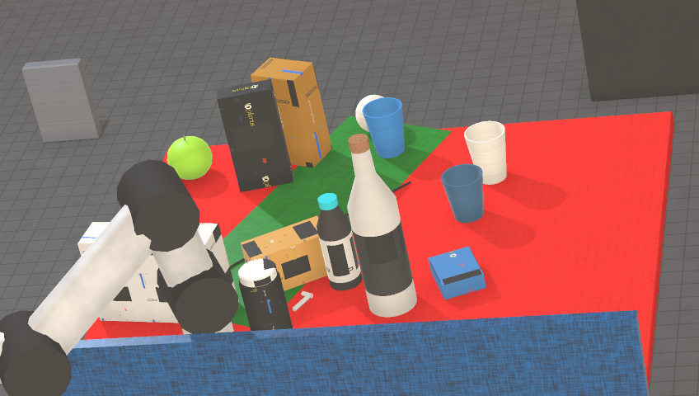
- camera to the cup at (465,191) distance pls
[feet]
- 11.9 feet
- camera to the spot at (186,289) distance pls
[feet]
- 10.8 feet
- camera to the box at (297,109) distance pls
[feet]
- 12.7 feet
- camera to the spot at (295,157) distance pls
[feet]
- 12.9 feet
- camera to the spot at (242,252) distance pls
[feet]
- 11.9 feet
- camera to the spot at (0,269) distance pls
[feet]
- 18.1 feet
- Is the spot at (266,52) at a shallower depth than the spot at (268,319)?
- no
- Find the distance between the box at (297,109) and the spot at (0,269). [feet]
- 6.0 feet
